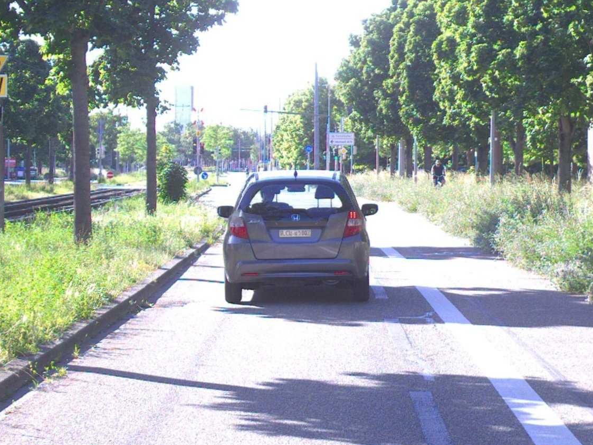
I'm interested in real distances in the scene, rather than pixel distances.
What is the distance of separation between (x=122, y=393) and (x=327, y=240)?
7.35m

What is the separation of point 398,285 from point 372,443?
1403 cm

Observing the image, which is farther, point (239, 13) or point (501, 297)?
point (239, 13)

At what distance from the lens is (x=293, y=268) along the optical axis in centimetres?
1961

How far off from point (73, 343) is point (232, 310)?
16.3ft

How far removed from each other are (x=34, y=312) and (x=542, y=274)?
40.5 feet

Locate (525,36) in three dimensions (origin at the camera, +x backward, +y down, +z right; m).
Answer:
(-50.31, -5.17, 6.40)

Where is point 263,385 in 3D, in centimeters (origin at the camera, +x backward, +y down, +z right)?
(-1300, 116, -24)

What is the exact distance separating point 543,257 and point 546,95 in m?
35.3

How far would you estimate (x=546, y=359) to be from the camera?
14.6m

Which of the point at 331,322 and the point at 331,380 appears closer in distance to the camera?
the point at 331,380

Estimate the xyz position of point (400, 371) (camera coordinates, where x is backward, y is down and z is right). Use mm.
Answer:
(-13830, 1133, 796)

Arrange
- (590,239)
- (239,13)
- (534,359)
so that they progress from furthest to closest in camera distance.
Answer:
(239,13) > (590,239) > (534,359)

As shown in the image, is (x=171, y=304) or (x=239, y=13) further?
(x=239, y=13)

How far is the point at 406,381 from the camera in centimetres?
1335

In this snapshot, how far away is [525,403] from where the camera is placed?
1194cm

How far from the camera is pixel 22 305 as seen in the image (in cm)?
1625

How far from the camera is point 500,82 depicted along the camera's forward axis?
52856mm

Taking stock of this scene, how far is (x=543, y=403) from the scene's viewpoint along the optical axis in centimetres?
1190

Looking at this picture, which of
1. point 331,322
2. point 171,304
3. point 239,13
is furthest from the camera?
point 239,13

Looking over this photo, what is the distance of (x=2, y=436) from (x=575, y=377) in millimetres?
4670

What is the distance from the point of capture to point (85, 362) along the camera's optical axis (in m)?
14.6

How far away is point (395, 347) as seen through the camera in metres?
15.8
